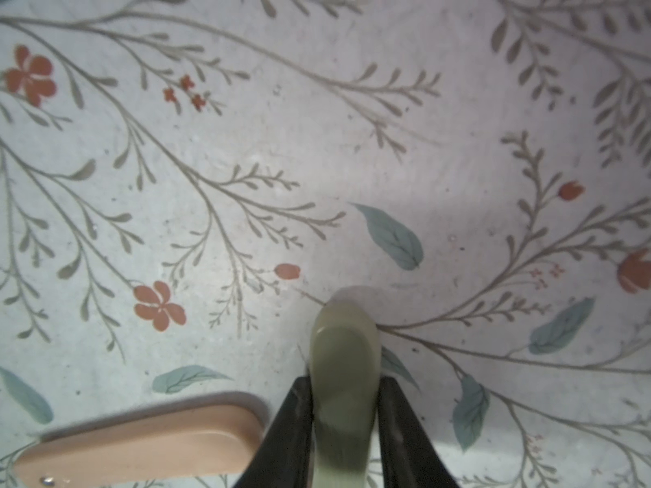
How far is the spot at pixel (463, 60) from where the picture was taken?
It's 0.071 m away.

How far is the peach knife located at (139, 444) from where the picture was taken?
It's 0.108 m away.

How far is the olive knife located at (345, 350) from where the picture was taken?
It's 0.084 m away.

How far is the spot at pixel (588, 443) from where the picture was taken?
It's 0.093 m away.

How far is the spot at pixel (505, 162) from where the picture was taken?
It's 0.075 m away.

